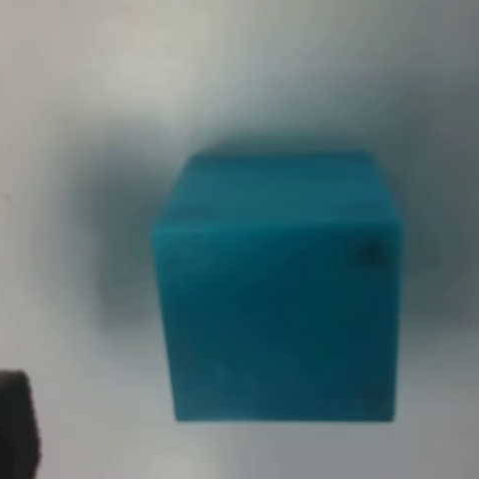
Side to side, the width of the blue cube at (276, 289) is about 38 mm.
